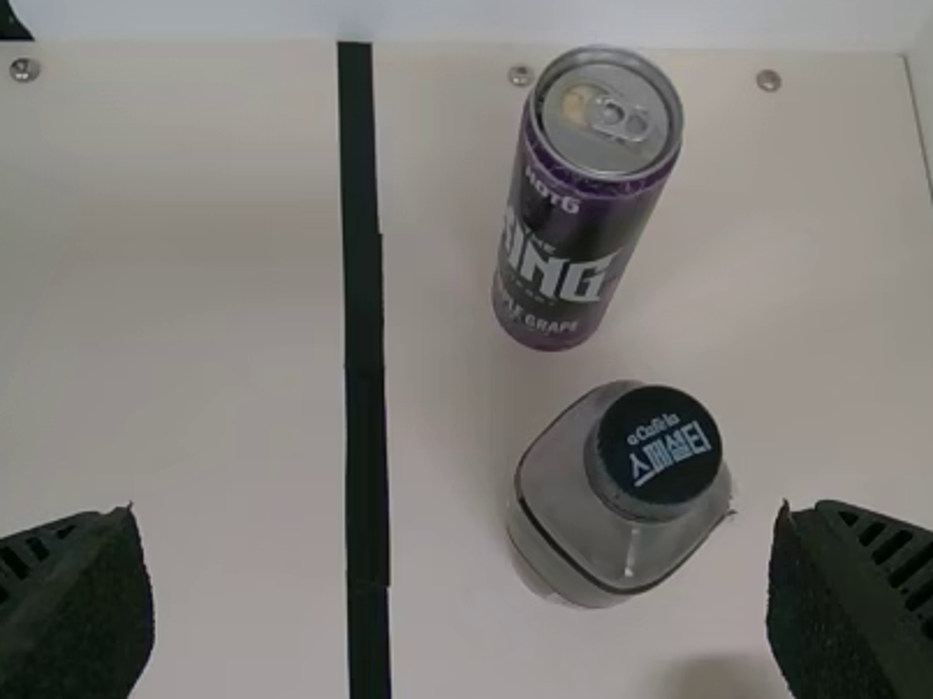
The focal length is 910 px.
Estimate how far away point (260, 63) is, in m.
0.477
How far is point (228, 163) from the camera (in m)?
0.461
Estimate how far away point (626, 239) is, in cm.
35.0
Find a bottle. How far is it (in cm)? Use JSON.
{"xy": [623, 480], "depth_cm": 26.9}
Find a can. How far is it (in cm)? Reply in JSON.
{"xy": [603, 114], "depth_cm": 31.5}
